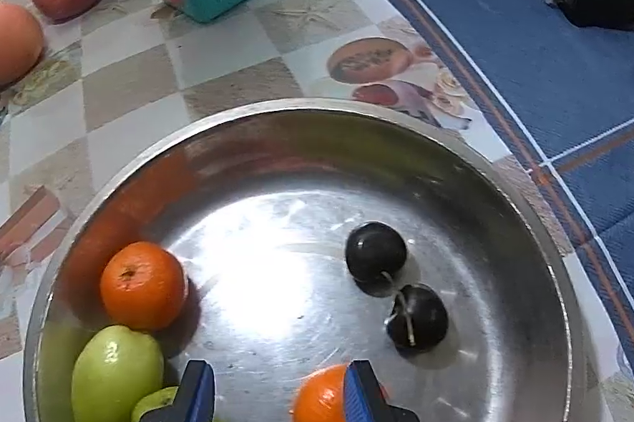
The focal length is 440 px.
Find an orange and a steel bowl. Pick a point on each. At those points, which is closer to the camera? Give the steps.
Orange: pixel (143, 283), depth ≈ 17.9 cm
Steel bowl: pixel (259, 193), depth ≈ 21.8 cm
Depths: 17.9 < 21.8
Answer: orange
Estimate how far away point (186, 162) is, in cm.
20.8
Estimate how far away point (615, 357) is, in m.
0.158
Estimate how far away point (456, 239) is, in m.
0.189
